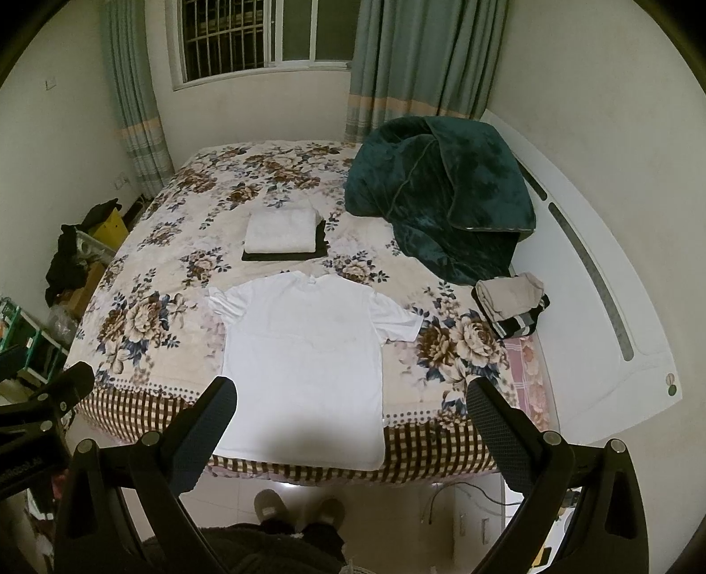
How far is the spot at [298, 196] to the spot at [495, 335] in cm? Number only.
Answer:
102.3
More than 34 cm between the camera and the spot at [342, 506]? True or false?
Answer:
true
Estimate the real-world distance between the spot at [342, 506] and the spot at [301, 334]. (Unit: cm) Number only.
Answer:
75.2
